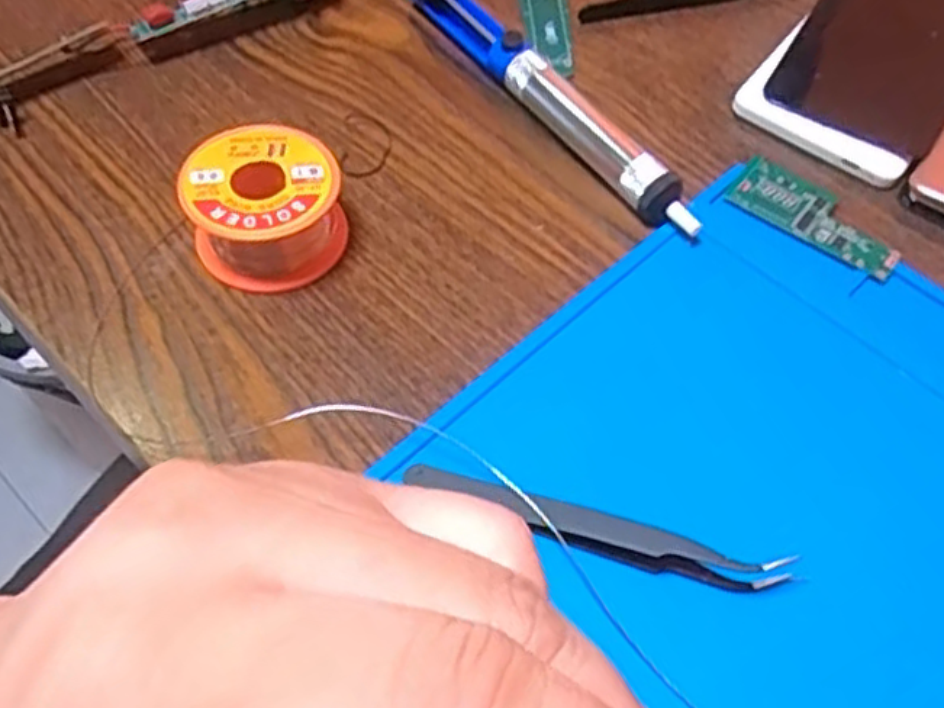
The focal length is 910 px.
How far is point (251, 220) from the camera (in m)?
0.308
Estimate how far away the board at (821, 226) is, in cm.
35.1
